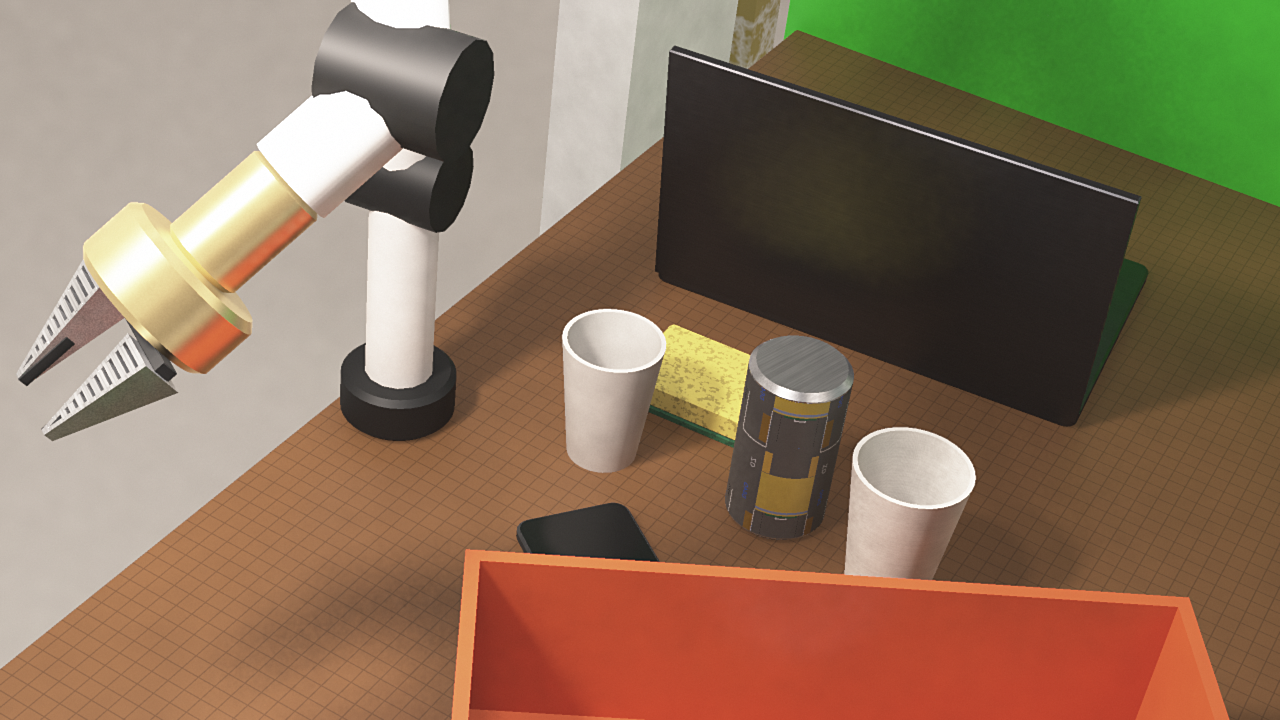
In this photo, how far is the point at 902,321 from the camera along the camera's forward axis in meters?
1.40

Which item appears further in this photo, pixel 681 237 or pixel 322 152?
pixel 681 237

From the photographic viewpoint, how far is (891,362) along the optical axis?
4.690ft

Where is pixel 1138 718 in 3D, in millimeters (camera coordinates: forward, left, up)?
(1133, -287, -207)

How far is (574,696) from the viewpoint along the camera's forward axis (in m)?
1.12

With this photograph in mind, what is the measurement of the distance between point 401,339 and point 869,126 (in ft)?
1.11

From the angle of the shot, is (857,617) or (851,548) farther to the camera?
(851,548)

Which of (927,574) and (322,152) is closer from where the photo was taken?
(322,152)

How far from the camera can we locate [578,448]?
1.30 meters

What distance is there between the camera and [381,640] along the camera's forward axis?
1164 mm

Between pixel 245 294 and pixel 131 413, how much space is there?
30.2 cm

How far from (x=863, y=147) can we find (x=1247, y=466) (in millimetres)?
358

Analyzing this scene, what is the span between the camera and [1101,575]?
1275mm

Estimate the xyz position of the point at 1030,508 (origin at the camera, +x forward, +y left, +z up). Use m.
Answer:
(1.321, -0.262, -0.100)

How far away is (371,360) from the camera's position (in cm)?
129.2

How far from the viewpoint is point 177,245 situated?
35.23 inches

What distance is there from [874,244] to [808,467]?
8.19 inches
